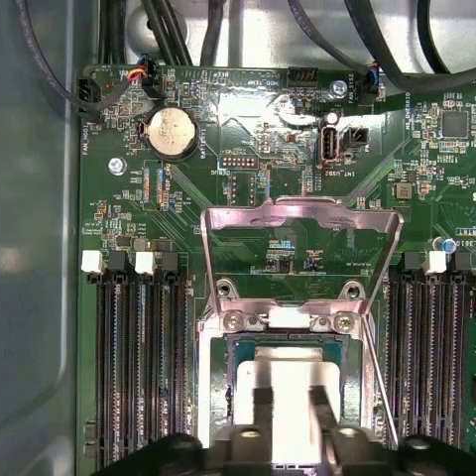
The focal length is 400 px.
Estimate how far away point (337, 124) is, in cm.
16.0
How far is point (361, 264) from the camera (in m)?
0.171
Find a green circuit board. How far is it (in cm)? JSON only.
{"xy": [423, 161], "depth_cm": 17.2}
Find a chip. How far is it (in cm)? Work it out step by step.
Pixel: (454, 119)
Endpoints: (442, 124), (468, 124)
Apparent size = 468 - 442 = 26 px
Real size ≈ 1.1 cm
Depth = focal length × real size / apparent size = 400 × 1.1 / 26 = 16.9 cm
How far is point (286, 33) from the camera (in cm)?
18.3
